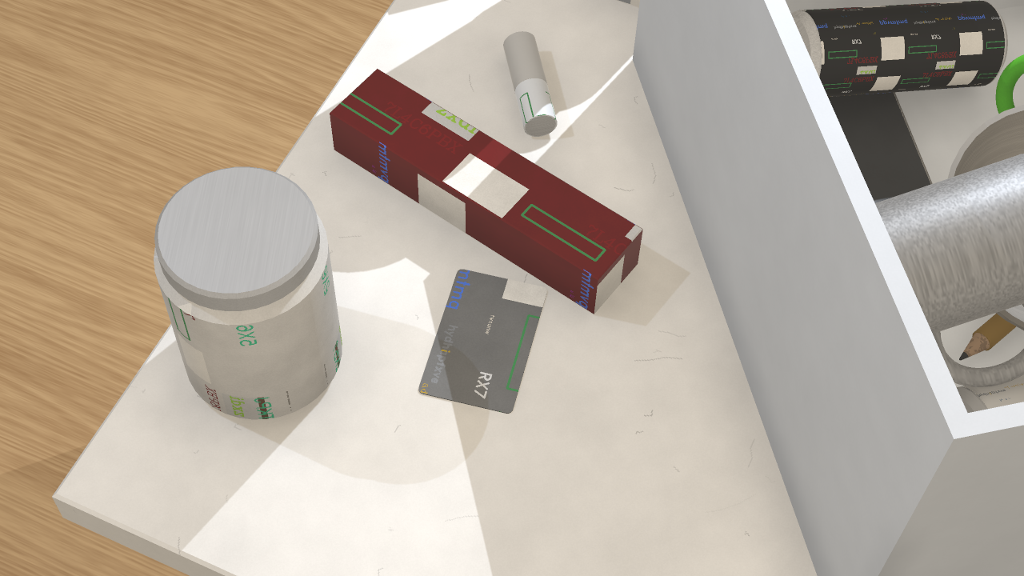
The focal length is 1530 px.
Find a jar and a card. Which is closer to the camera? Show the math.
Jar: pixel (249, 291), depth ≈ 74.0 cm
Card: pixel (483, 341), depth ≈ 86.9 cm
Comparison: 74.0 < 86.9
Answer: jar
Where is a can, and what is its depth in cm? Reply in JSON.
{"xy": [904, 46], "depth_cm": 91.9}
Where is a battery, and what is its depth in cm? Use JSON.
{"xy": [530, 84], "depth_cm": 94.9}
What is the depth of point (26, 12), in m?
1.818
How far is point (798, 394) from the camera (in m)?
0.773
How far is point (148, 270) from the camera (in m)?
1.619
